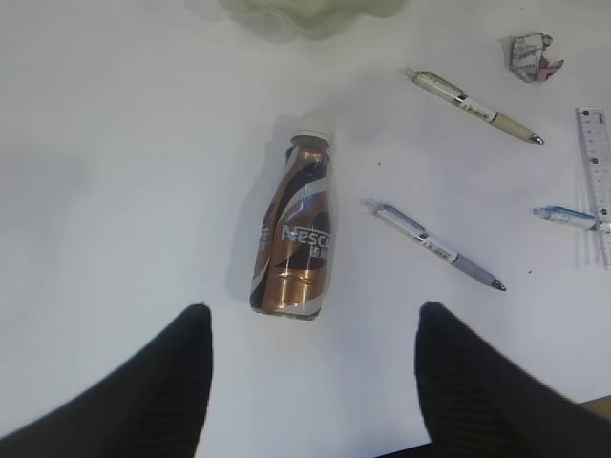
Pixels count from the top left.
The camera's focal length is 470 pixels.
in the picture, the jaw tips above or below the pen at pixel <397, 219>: below
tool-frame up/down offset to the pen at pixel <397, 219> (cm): down by 8
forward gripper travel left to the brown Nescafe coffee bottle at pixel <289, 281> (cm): 21
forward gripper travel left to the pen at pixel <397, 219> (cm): 29
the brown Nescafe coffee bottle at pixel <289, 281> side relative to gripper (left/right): left
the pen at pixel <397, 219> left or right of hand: right
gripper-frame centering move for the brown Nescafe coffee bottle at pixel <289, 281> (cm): left by 2, down by 10
